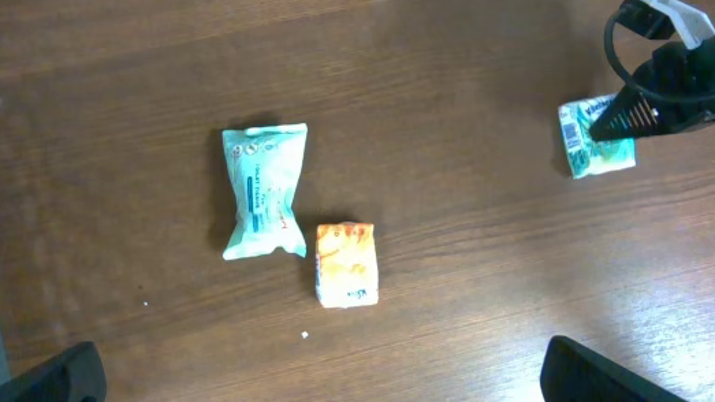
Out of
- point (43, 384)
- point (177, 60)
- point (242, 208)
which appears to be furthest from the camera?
point (177, 60)

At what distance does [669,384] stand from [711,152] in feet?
0.806

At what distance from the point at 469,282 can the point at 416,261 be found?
0.187 ft

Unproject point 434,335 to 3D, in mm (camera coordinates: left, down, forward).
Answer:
(-74, 131, 435)

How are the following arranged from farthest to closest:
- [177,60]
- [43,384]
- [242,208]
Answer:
[177,60] → [242,208] → [43,384]

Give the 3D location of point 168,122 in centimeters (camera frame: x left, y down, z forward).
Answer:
(18.4, -7.6, 42.0)

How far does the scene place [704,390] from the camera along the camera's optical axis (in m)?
0.465

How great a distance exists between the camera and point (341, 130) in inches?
17.40

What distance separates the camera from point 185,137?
0.421 meters

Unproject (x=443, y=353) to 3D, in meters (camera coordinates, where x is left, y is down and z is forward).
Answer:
(-0.083, 0.148, 0.434)

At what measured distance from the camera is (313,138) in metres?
0.438

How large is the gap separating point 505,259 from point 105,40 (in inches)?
17.71

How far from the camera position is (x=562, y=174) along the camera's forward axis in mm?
468

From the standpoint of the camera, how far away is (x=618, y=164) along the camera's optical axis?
45.5 centimetres

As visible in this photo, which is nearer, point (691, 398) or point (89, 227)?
point (89, 227)

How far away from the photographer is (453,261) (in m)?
0.444

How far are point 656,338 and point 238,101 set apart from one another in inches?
19.01

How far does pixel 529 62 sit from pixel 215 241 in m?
0.369

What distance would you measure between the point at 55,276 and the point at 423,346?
35.4 cm

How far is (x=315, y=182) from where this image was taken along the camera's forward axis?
1.423 ft

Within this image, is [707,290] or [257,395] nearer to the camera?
[257,395]

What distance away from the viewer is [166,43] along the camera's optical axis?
1.402 ft

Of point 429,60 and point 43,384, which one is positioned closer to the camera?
point 43,384
